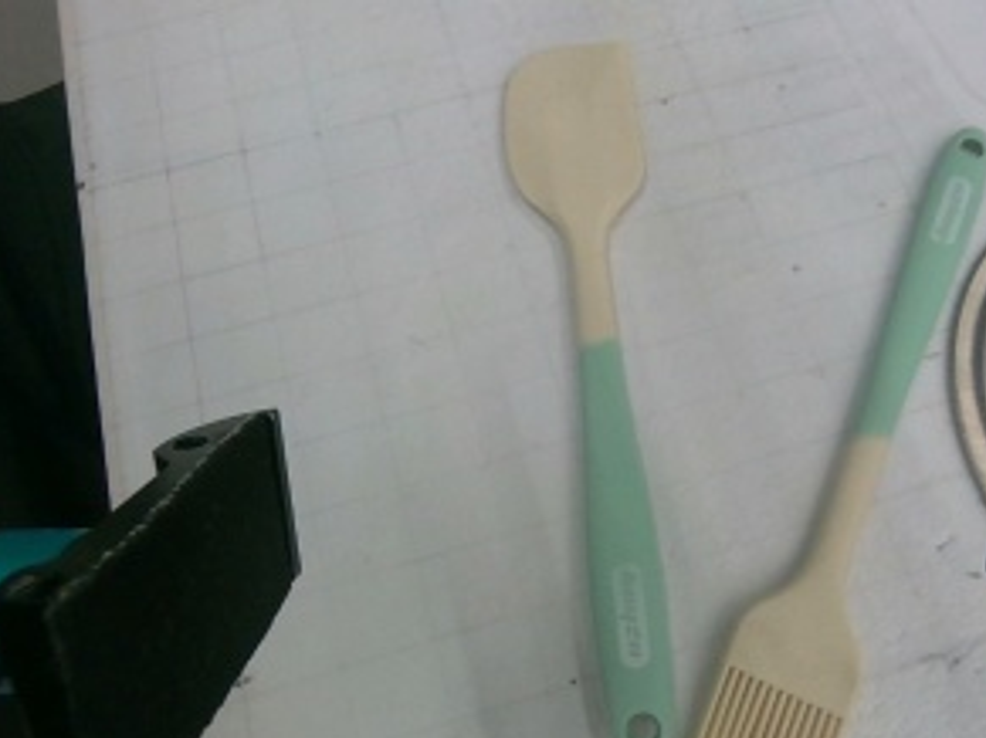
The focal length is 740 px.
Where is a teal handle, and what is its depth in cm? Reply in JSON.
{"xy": [628, 634], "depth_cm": 18.1}
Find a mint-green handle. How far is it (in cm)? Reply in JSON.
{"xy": [963, 164], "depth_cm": 21.8}
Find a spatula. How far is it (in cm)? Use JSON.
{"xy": [570, 110], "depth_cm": 23.1}
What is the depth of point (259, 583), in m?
0.08
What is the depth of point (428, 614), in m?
0.18
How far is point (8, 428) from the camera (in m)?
0.32
